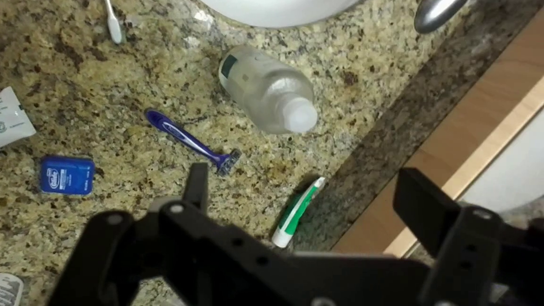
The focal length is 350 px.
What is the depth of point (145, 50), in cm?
35.7
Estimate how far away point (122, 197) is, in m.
0.417
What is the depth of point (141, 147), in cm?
39.8
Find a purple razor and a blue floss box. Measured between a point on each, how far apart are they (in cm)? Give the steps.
Purple razor: pixel (184, 136), depth: about 39.1 cm
Blue floss box: pixel (67, 175), depth: about 37.1 cm
Offset in the image plane: about 12.9 cm
Depth offset = 39.1 - 37.1 = 2.0 cm
Straight-line distance = sqrt(offset in the image plane^2 + depth offset^2) = sqrt(12.9^2 + 2.0^2) = 13.1 cm
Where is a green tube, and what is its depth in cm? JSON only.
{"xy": [296, 214], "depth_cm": 46.9}
